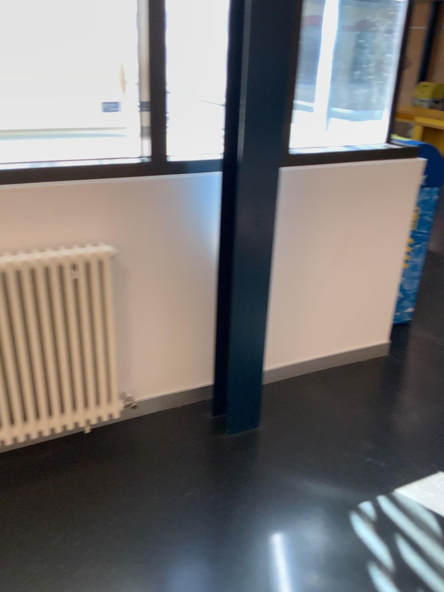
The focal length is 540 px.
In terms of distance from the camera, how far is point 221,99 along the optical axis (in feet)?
6.09

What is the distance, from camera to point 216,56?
1.84 m

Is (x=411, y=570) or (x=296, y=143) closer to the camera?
(x=411, y=570)

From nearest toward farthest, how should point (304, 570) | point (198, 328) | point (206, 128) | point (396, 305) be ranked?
point (304, 570) → point (206, 128) → point (198, 328) → point (396, 305)

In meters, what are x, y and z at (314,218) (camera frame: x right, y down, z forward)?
(0.42, -0.36, 2.51)

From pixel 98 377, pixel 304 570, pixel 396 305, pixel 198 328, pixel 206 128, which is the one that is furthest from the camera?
pixel 396 305

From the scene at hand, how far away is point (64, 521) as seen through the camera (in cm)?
188

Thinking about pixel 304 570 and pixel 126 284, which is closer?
pixel 304 570

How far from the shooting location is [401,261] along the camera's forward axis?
328cm

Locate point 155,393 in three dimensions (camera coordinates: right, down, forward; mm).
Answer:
(-304, 440, 2466)

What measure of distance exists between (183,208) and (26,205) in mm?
589

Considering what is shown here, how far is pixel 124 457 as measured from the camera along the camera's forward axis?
2.19m

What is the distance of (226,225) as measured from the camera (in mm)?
1979

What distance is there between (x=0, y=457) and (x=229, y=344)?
1.01 m

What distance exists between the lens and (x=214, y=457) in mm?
2205

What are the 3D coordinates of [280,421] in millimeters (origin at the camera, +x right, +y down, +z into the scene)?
(263, 560, 2430)

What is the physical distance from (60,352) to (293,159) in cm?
125

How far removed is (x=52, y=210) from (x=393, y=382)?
1.86 metres

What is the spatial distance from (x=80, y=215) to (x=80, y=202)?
47 millimetres

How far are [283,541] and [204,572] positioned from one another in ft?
0.96

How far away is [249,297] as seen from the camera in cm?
212

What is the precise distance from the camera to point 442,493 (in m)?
2.08
